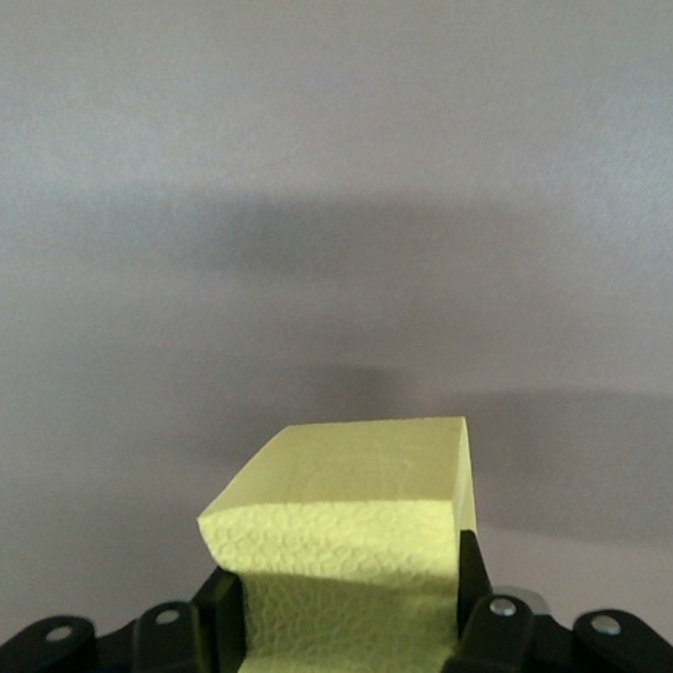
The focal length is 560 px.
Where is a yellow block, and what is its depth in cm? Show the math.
Pixel: (340, 522)
Endpoints: (221, 566), (457, 555)
Size in pixels = √((457 - 221)² + (566 - 555)²) = 236 px
Physical size ≈ 5.4 cm
Distance from the camera = focal length · physical size / size in pixels = 560 · 5.4 / 236 = 12.8 cm
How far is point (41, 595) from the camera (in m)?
0.33
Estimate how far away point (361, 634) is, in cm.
12.6
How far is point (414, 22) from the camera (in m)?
0.21
